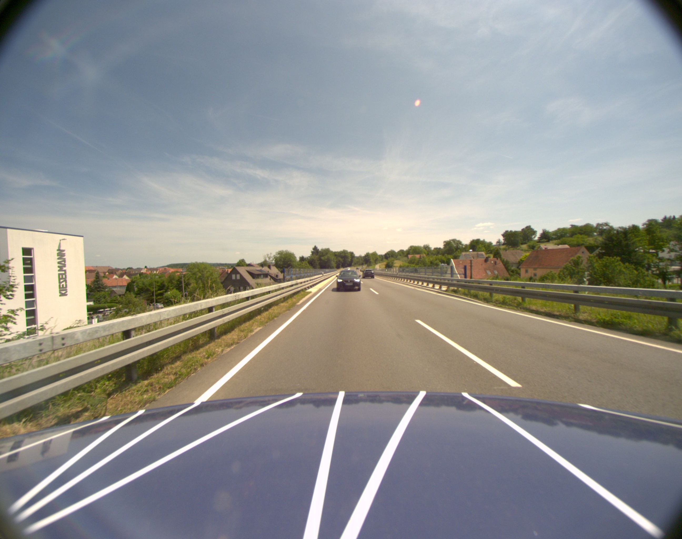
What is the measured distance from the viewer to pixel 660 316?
16.6 ft

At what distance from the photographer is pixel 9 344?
4110 millimetres

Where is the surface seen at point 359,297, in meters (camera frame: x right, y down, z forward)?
(0.98, 1.48, 13.88)

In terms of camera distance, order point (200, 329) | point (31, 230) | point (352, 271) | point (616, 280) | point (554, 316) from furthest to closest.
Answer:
point (616, 280) → point (31, 230) → point (352, 271) → point (554, 316) → point (200, 329)

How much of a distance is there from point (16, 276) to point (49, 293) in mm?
4019

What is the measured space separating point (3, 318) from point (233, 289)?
57799 millimetres

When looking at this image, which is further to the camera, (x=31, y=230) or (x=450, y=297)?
(x=31, y=230)

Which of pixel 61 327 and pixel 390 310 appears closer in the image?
pixel 390 310

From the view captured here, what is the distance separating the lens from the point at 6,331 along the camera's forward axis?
4.72m

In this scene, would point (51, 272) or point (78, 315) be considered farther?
point (78, 315)

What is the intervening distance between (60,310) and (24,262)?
782cm

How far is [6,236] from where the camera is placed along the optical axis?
97.9 ft

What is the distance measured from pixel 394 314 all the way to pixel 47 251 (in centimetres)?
5046

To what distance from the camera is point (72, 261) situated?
121ft

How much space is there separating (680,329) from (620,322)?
927 millimetres

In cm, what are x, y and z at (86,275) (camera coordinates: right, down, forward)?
(-4141, 59, 3874)

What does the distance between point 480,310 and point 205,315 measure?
31.1 feet

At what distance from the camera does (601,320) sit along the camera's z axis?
21.3 feet

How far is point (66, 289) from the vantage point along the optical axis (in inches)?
1418

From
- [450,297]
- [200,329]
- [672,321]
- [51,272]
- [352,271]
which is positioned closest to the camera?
[200,329]

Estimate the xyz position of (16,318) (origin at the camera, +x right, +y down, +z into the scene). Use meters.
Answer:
(-6.76, 0.97, 4.97)

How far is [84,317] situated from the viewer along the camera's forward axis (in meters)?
38.3

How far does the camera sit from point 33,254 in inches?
1364
